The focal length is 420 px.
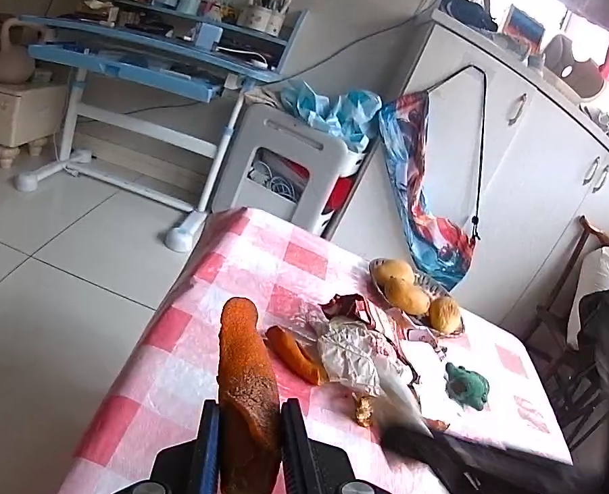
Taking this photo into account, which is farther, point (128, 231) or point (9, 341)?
point (128, 231)

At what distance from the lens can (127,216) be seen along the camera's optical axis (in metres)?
1.274

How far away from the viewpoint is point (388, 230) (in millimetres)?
1394

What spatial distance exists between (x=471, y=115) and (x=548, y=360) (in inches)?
38.23

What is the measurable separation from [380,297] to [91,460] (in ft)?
1.309

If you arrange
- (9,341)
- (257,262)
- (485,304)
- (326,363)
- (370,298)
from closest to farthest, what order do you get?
1. (326,363)
2. (257,262)
3. (370,298)
4. (9,341)
5. (485,304)

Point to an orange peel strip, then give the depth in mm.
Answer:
(245, 401), 108 mm

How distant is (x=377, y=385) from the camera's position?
0.326 metres

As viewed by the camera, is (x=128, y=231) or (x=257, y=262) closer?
(x=257, y=262)

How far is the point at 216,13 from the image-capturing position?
1.258 metres

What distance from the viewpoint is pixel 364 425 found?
0.308 metres

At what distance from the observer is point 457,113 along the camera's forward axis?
4.035 ft

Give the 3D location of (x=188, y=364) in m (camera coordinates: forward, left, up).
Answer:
(0.282, 0.082, -0.084)

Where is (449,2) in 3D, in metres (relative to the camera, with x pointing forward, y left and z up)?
(1.338, -0.583, 0.955)

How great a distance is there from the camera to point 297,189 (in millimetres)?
1314

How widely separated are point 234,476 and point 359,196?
1303 millimetres

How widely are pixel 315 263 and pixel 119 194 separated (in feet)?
3.657

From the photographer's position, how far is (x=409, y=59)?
124.9 centimetres
